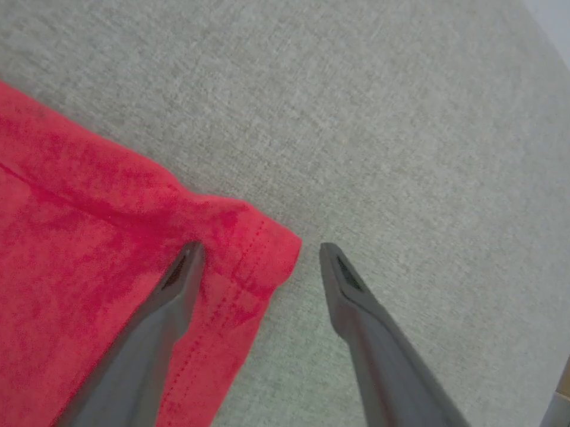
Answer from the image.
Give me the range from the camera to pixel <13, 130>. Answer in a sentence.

The range from the camera to pixel <13, 130> is 0.078 m.

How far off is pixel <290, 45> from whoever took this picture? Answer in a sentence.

Seen from the camera, pixel <290, 45> lies at a depth of 0.119 m.

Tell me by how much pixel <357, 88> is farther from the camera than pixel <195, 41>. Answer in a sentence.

The front-to-back separation from pixel <195, 41> back to pixel <357, 88> is 0.026 m.

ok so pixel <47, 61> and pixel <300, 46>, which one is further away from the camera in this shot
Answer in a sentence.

Of pixel <47, 61> and pixel <300, 46>, the one with the larger depth is pixel <300, 46>.

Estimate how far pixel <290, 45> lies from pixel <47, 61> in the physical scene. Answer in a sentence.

The direct distance between pixel <47, 61> and pixel <290, 45> works out to 0.083 m.

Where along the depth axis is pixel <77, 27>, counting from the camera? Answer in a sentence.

The camera's distance to pixel <77, 27> comes out to 0.087 m.

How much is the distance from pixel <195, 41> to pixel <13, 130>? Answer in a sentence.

Between pixel <195, 41> and pixel <13, 130>, the distance is 0.063 m.

